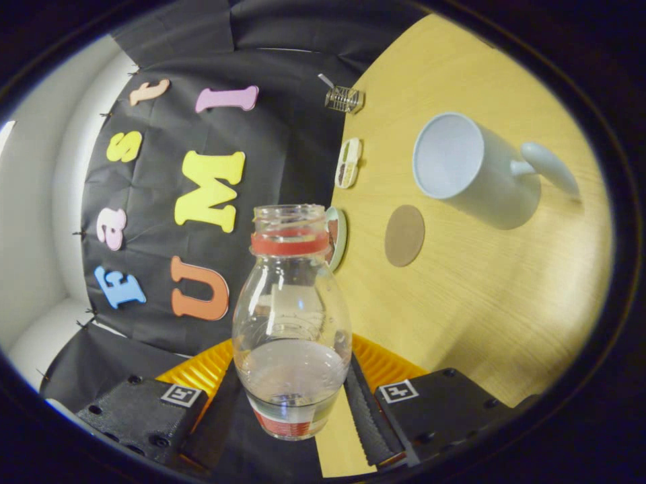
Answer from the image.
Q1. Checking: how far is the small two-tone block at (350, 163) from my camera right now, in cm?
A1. around 51.7 cm

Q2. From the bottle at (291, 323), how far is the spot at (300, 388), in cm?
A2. around 4.2 cm

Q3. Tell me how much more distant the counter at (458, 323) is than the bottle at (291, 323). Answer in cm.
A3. around 8.8 cm

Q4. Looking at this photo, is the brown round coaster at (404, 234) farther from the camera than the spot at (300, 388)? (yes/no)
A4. yes

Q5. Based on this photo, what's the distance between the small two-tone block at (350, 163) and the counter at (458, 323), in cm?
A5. around 47.5 cm

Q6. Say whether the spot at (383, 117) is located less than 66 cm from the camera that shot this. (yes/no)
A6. yes

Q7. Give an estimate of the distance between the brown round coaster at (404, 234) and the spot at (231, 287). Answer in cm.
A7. around 72.5 cm

